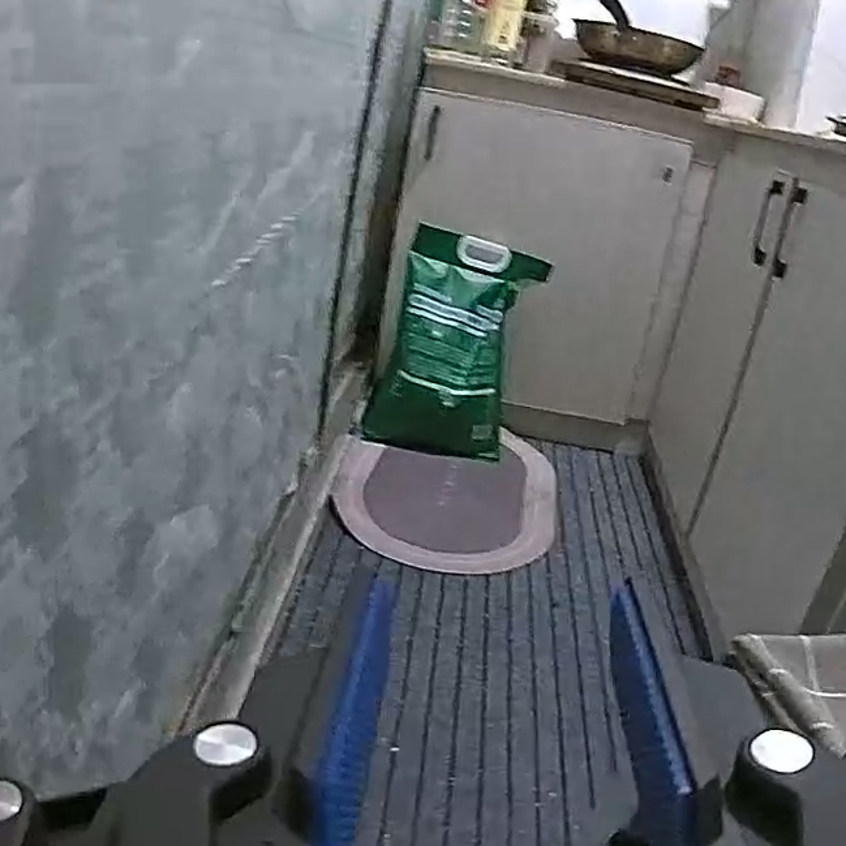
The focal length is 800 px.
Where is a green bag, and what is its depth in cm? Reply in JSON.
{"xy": [442, 391], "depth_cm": 149.6}
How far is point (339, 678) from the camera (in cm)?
9.7
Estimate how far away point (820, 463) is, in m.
0.857
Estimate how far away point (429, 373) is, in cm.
149.4
